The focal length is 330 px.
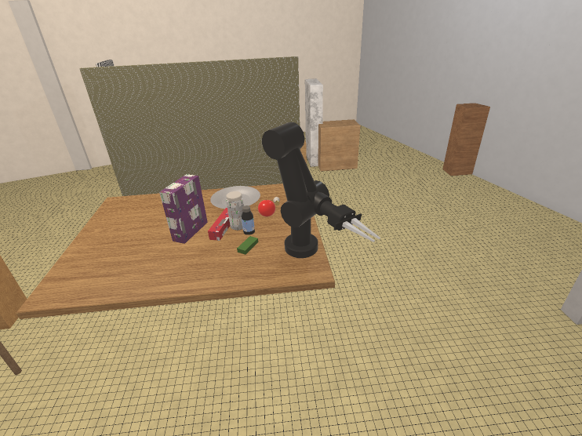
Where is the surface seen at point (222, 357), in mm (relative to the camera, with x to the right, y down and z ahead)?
(-319, 646, 1555)

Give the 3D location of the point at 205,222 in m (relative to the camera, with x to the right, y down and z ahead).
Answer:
(-0.356, 0.017, 1.383)

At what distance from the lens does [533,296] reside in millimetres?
1804

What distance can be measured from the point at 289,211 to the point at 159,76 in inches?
38.98

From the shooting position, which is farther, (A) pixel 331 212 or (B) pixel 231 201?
(B) pixel 231 201

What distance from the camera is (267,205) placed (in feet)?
4.540

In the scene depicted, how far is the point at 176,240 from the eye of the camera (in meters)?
1.282

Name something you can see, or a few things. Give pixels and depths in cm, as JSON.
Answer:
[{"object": "box", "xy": [183, 208], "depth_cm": 123.7}, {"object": "bottle", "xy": [248, 220], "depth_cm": 127.9}]

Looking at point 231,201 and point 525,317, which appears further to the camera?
point 525,317

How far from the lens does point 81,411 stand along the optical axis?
1363 millimetres

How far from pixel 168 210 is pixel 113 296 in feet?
1.113

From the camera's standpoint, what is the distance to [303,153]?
2.721 metres

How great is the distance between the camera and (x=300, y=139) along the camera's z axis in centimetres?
104.3

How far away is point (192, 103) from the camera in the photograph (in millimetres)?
1629

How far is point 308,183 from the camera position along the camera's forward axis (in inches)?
43.56

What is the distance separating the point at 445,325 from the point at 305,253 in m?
0.963

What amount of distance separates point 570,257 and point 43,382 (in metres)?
2.918
